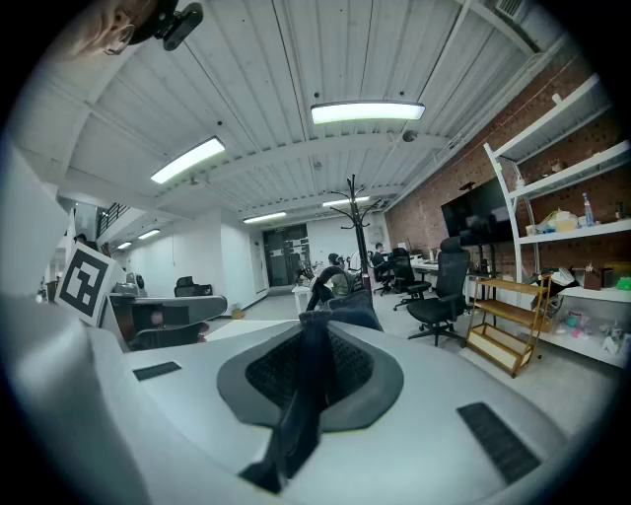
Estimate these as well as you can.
farthest of the surface at (289,186) and the surface at (295,220): the surface at (295,220)
the surface at (403,189) compared to the brick wall at (433,212), nearer: the brick wall at (433,212)
the surface at (425,238) range from camera: 3.12 m
3D distance between the brick wall at (433,212) and the surface at (425,238): 0.68 m
lens-to-surface at (262,119) distance: 1.44 m
which farther the surface at (333,215) or the surface at (197,205): the surface at (333,215)
straight-line distance the surface at (403,189) to the surface at (295,220): 3.60 m
